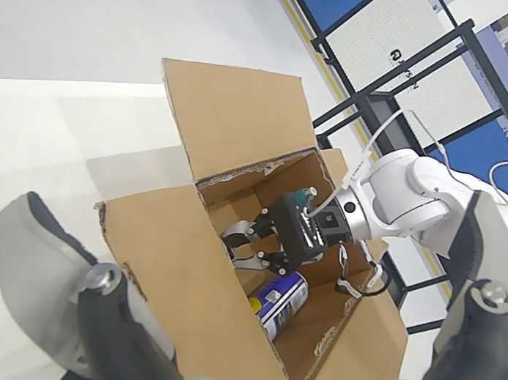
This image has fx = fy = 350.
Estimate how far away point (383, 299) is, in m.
0.553
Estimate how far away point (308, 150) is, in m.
0.563
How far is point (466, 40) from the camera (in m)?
0.914
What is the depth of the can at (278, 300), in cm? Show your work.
Physical size ≈ 6.1 cm
Edges: (264, 286), (293, 315)
Size in pixels = √((293 − 264)² + (315 − 286)²) = 41 px
Distance = focal length × physical size / size in pixels = 350 × 6.1 / 41 = 52.1 cm
